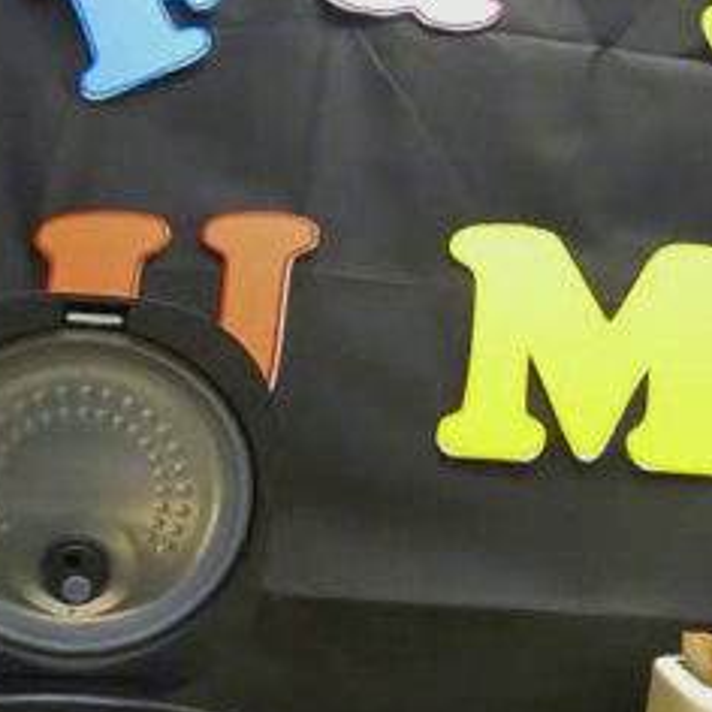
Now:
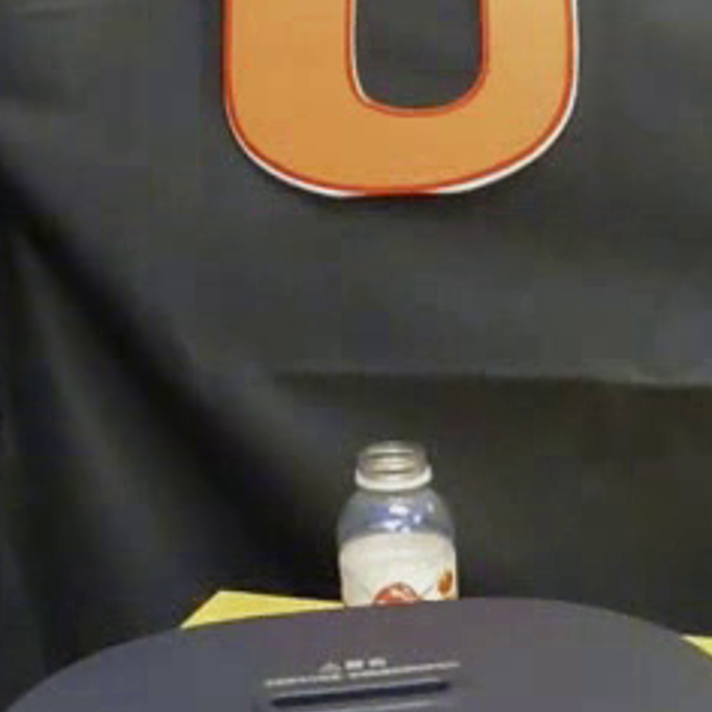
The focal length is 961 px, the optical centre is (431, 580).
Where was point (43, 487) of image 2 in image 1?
out of view
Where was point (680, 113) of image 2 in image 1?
[348, 399]
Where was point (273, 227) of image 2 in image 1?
hidden
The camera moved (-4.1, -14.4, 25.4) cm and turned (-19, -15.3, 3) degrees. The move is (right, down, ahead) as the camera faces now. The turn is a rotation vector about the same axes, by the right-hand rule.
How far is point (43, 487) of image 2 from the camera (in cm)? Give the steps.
Match in image 1: out of view, so can't triangulate
Estimated depth ≈ 82.4 cm
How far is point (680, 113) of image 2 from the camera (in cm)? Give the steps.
Match in image 1: (348, 399)
Lens distortion: too large to triangulate
Estimated depth ≈ 58.4 cm
